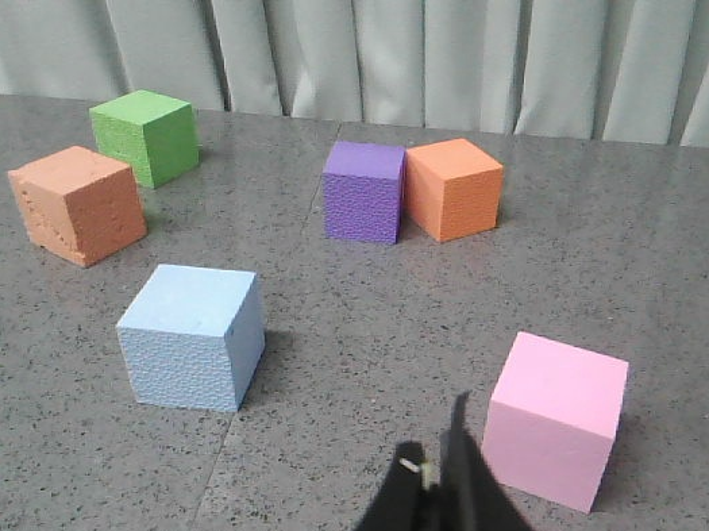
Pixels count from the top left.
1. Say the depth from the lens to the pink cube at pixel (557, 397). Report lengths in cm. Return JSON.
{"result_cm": 33.5}
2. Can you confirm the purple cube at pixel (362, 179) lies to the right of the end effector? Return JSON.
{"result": false}
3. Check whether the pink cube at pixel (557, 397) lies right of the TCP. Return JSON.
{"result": true}
